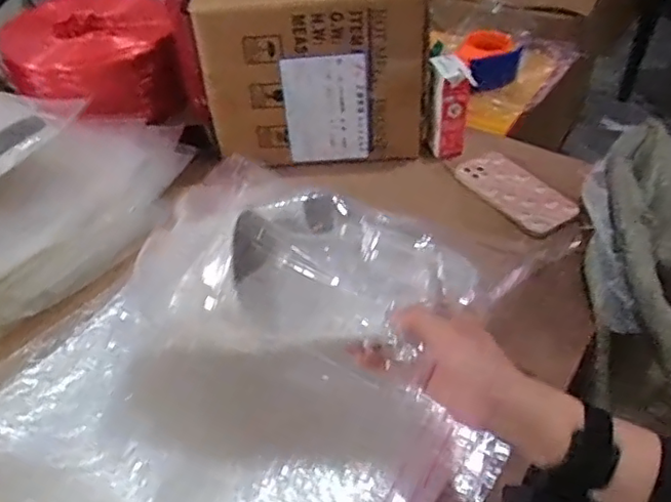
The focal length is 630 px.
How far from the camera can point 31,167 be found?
0.80 m

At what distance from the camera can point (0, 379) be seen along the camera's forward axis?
59.5 cm

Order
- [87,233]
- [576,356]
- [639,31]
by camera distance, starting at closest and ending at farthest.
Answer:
[576,356], [87,233], [639,31]

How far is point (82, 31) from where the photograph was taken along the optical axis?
0.97 metres

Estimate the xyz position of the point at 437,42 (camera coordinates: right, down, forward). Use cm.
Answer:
(17.8, -36.5, 110.2)

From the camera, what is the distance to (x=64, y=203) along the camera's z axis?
2.602ft

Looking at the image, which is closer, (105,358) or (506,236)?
(105,358)

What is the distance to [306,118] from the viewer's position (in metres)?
0.81

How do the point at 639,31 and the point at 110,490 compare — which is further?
the point at 639,31

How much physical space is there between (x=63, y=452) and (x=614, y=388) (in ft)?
1.77

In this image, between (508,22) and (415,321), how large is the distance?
1.30 metres

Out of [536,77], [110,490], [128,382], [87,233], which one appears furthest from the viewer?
[536,77]

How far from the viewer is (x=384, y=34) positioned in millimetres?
744

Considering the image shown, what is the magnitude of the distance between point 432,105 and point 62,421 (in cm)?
57.3

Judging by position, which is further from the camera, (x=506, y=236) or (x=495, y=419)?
(x=506, y=236)

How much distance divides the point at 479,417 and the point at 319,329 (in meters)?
0.14

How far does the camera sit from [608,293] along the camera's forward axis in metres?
0.67

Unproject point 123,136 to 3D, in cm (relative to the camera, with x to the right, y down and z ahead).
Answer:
(-29.4, -15.9, 87.6)

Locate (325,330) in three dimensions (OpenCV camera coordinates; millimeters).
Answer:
(-8, 62, 494)

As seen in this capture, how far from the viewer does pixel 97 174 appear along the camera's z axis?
2.703ft

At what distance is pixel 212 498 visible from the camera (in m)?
0.53

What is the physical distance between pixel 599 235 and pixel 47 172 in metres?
0.68

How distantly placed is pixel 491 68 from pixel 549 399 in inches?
26.97
